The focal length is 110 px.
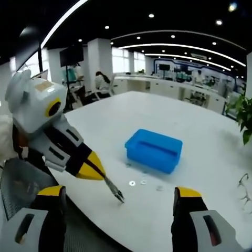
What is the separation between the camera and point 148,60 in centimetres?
576.6

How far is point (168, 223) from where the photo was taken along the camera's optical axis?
0.160 meters

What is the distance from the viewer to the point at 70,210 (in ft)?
0.598

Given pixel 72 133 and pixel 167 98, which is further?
pixel 167 98

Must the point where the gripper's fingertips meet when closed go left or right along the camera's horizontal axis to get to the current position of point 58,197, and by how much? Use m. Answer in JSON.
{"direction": "left", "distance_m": 0.055}

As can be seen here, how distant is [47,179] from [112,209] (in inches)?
8.22

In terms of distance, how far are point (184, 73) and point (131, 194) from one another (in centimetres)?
579.9

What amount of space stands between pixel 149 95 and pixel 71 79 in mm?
1332

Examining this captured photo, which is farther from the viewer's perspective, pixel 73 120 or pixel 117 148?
pixel 73 120

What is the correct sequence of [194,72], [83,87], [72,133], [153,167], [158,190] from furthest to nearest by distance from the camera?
[194,72], [83,87], [153,167], [158,190], [72,133]

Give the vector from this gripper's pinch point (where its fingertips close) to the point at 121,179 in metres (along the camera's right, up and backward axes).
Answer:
(-0.007, -0.075, -0.159)

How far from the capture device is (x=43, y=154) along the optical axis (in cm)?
11.7

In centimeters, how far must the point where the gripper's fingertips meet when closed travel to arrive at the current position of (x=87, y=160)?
7.3

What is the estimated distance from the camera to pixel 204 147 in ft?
1.266

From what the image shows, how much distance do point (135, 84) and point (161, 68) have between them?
7.833 ft

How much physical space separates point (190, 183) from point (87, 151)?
291 mm

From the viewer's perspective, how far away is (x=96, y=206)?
0.205 m

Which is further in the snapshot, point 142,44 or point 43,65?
point 142,44

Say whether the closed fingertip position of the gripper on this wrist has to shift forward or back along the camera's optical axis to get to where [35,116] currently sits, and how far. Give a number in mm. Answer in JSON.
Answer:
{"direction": "back", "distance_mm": 26}

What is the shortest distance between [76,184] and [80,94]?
244.3 centimetres

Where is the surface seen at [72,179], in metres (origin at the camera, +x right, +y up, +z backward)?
(-0.155, -0.153, -0.268)

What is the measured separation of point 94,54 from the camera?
134.33 inches

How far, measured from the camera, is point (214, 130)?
1.697 ft

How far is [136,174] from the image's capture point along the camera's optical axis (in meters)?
0.296

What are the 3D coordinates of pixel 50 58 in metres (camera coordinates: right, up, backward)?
(-2.764, 2.668, -2.919)

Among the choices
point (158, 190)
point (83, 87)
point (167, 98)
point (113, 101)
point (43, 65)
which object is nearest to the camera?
point (158, 190)

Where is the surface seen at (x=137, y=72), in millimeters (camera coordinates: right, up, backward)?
(621, 2806, -5357)
